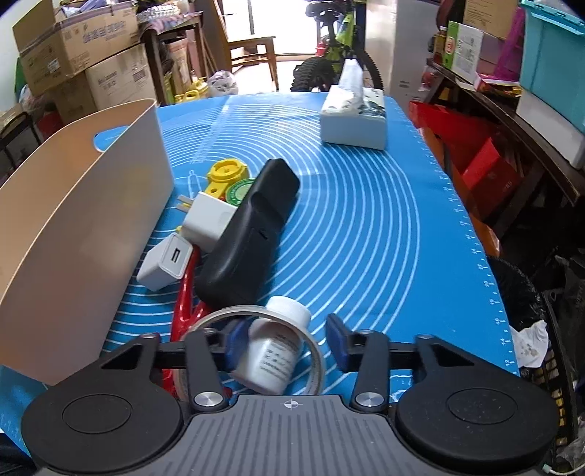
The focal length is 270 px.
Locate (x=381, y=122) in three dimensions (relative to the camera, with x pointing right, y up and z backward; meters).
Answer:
(0.114, 0.174, -0.309)

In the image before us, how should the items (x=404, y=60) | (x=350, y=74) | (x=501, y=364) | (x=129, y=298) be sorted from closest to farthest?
(x=501, y=364), (x=129, y=298), (x=350, y=74), (x=404, y=60)

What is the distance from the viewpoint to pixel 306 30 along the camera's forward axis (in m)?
2.248

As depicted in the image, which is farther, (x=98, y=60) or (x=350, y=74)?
(x=98, y=60)

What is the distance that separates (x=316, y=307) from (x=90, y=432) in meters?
0.181

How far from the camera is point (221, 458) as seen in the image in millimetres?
40

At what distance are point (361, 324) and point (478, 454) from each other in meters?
0.165

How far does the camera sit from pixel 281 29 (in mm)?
2230

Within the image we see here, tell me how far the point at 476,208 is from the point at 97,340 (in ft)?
2.737

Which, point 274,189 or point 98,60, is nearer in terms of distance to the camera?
point 274,189

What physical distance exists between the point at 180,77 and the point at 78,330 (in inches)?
65.31

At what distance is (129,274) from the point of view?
220 mm

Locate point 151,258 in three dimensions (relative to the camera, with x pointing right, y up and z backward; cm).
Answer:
(-11.6, -0.1, -20.5)

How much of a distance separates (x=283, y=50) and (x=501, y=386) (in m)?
3.357

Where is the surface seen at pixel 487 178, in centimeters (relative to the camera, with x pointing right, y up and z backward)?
(56.4, 22.9, -61.8)

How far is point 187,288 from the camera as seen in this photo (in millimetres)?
199

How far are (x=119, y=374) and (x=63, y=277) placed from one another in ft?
0.418

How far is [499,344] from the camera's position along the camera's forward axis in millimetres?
172

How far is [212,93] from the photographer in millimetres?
1486

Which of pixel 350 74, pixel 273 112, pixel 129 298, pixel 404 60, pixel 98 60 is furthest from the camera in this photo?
pixel 404 60

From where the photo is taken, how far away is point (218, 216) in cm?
22.5

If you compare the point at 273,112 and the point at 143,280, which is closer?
the point at 143,280

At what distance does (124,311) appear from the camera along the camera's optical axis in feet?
0.683
